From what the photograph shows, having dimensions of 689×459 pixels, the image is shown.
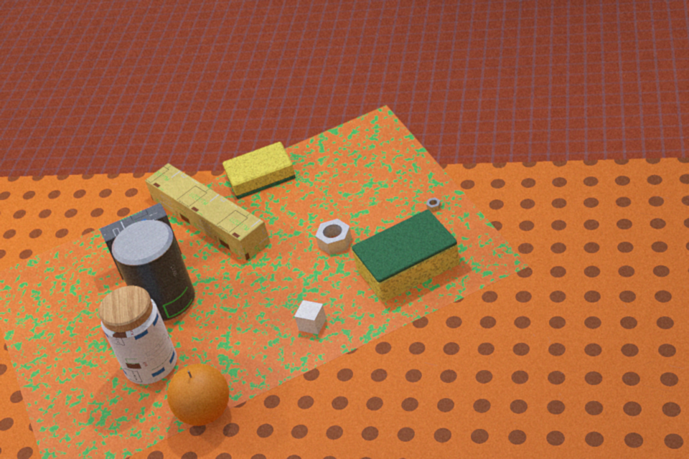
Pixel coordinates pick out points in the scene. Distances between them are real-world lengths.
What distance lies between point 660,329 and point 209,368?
49.9 cm

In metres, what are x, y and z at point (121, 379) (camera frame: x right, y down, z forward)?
(-0.262, 0.176, 1.298)

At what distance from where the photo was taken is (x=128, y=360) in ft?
4.10

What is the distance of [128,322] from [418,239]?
1.167 feet

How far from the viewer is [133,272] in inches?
50.70

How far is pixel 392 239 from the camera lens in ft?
4.36

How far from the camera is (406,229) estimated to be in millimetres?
1339

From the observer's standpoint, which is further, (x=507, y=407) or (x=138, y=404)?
(x=138, y=404)

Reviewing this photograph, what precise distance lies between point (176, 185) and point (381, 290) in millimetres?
347

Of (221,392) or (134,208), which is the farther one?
(134,208)

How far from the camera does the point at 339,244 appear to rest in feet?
4.53

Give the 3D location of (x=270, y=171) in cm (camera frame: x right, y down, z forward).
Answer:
(-9.9, -7.7, 148.1)

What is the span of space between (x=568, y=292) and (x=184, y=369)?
0.45m

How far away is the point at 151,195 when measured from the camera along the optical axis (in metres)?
1.51

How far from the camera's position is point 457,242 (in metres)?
1.36

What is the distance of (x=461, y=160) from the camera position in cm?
263.9
